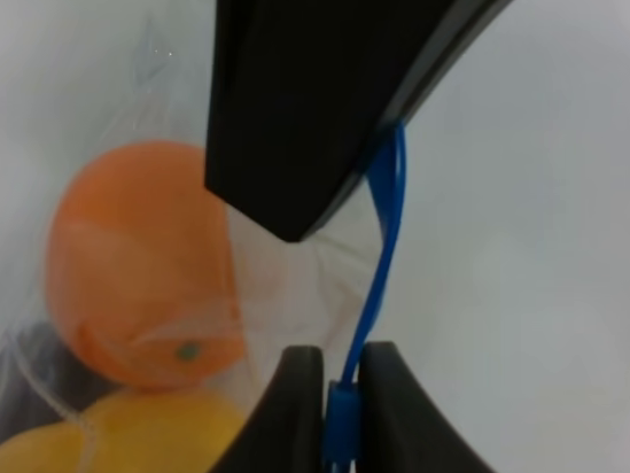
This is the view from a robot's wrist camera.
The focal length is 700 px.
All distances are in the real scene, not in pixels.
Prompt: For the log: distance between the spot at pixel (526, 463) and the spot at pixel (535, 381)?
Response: 2.5 centimeters.

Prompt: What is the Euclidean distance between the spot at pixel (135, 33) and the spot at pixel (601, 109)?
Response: 18.8 centimeters.

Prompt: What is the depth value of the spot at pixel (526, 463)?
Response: 21.8 centimeters.

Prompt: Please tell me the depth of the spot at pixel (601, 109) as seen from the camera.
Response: 22.6 centimeters.

